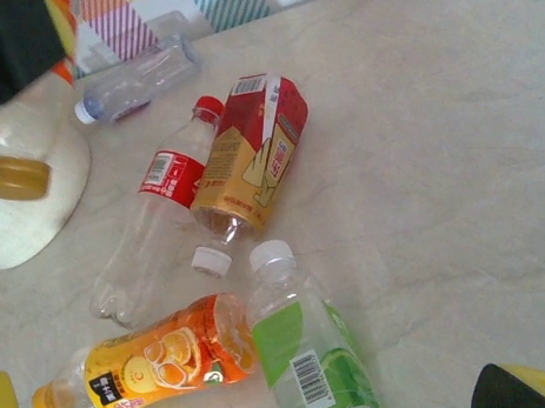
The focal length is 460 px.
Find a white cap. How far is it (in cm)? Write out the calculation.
Position in the image: (272, 251)
Endpoints: (250, 260), (288, 246)
Size in pixels = √((288 - 250)² + (260 - 246)²) = 40 px
Actual size ≈ 3.1 cm
Distance from the camera = focal length × actual size / size in pixels = 460 × 3.1 / 40 = 35.6 cm
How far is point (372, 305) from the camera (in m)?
0.33
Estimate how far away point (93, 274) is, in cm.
50.5
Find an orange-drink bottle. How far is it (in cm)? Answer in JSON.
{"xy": [199, 348], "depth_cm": 31.4}
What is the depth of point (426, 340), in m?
0.30
